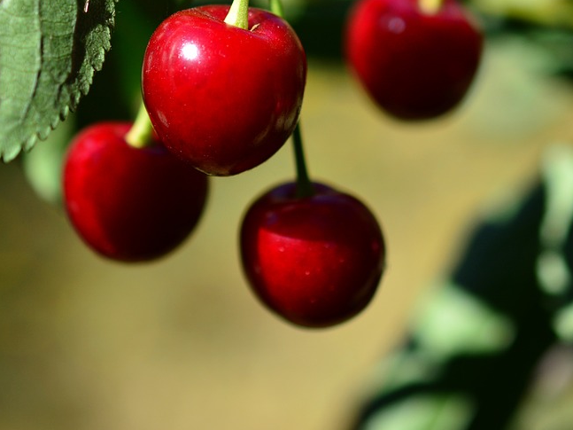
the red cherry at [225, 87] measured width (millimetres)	20
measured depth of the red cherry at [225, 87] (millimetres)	154
